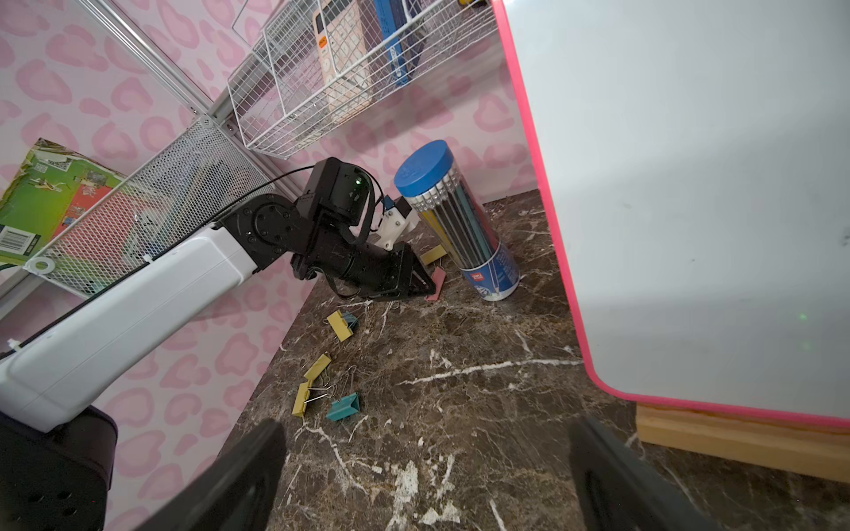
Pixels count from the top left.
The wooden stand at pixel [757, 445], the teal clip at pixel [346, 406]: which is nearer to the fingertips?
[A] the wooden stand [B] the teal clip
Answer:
[A]
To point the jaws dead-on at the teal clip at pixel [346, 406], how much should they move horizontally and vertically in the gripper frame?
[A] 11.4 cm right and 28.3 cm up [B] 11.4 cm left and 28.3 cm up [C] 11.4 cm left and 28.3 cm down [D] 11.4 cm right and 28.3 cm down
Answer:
[C]
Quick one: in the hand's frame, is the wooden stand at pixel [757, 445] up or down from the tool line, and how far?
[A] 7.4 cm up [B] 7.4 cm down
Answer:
[B]
